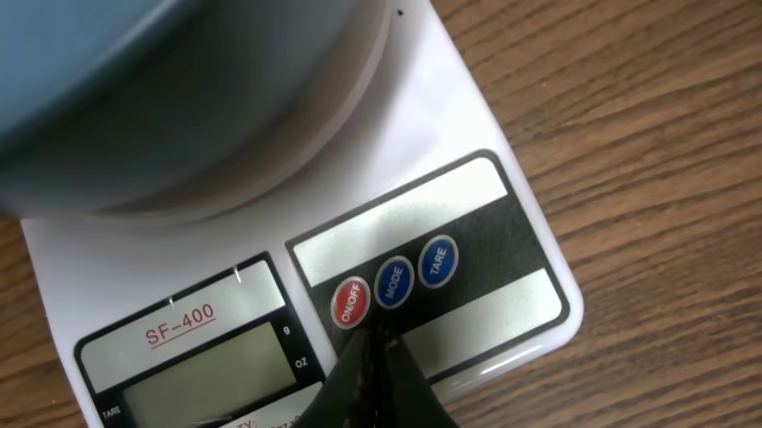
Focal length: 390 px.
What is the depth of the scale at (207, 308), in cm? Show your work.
Actual size: about 15.1 cm
Opposite edges: (67, 372), (512, 153)
Size in pixels = sqrt((512 - 67)^2 + (372 - 153)^2) = 496 px
Depth = focal length * actual size / size in pixels = 390 * 15.1 / 496 = 11.9 cm
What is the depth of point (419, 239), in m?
0.115
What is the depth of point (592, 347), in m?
0.124
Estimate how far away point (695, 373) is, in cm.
12.0
